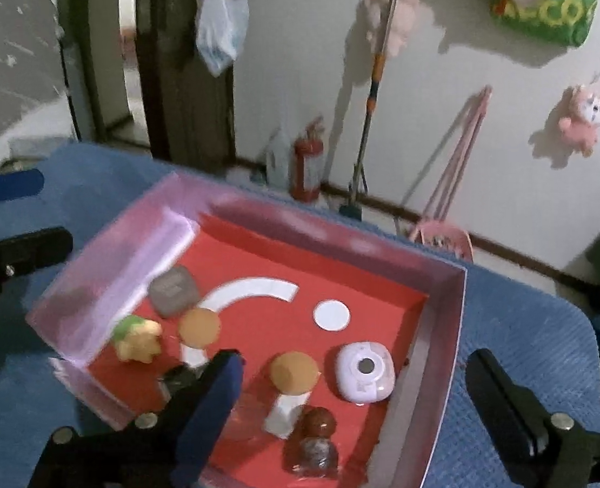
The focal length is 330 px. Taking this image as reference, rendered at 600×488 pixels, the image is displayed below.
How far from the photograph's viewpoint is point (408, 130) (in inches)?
47.42

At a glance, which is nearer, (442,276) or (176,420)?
(176,420)

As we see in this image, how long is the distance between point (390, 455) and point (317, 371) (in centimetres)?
8.9

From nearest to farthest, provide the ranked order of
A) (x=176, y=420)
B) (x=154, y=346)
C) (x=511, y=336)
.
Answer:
(x=176, y=420), (x=154, y=346), (x=511, y=336)

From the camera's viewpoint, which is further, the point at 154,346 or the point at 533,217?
the point at 533,217

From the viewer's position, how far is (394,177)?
1.372 m

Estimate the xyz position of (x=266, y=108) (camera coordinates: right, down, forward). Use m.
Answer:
(-0.172, -0.625, 1.445)

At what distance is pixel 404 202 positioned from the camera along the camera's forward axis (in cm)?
143.0

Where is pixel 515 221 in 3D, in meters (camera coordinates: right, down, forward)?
(0.914, -0.113, 1.203)

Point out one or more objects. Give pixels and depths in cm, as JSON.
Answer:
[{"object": "fire extinguisher", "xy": [306, 165], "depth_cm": 141.1}, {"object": "mop", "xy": [379, 68], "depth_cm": 97.3}]

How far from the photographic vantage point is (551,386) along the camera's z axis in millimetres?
241

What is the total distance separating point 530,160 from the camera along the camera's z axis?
1019mm

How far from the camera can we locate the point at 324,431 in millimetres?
207

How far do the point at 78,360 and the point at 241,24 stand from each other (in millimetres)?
924

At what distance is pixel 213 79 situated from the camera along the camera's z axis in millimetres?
1147

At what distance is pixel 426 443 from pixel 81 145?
72.1cm

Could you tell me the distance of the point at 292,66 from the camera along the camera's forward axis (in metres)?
1.251

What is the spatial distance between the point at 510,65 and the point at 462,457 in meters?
1.180
